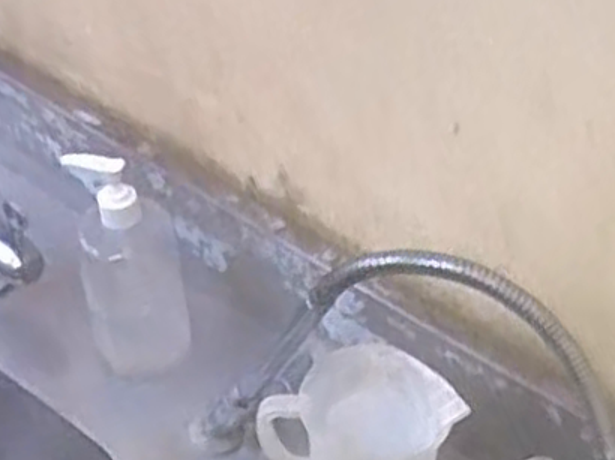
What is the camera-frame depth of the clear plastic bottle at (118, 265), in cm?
73.8
